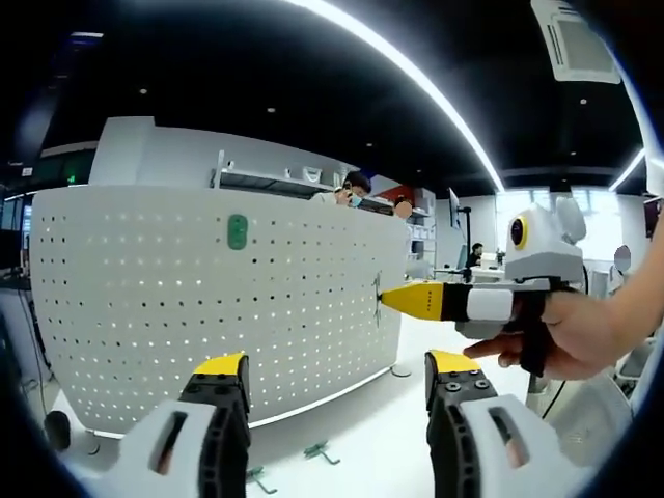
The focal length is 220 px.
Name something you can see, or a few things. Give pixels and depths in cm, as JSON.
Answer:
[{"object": "white pegboard", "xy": [187, 312], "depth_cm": 21.9}]

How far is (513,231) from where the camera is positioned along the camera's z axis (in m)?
0.147

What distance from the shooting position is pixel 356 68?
5.255 feet

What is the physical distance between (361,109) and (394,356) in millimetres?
2709

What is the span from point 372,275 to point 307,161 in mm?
3166

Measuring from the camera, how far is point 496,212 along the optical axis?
4.435 m

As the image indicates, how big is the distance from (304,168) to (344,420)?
2749mm

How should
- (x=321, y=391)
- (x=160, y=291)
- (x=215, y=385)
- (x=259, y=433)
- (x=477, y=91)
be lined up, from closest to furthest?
(x=215, y=385), (x=160, y=291), (x=259, y=433), (x=321, y=391), (x=477, y=91)

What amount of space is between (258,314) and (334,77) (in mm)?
2384

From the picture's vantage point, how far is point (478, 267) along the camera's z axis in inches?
131.19

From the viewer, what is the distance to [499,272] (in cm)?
262.4

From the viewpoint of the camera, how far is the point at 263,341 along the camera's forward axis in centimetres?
28.5

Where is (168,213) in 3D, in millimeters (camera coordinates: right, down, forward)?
(-195, -47, 201)

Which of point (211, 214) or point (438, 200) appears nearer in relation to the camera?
point (211, 214)

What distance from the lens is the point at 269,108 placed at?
211.8cm

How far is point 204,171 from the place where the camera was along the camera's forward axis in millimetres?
2259

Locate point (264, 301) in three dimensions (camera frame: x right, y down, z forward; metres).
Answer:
(-0.097, 0.066, 0.286)

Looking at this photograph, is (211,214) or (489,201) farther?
(489,201)
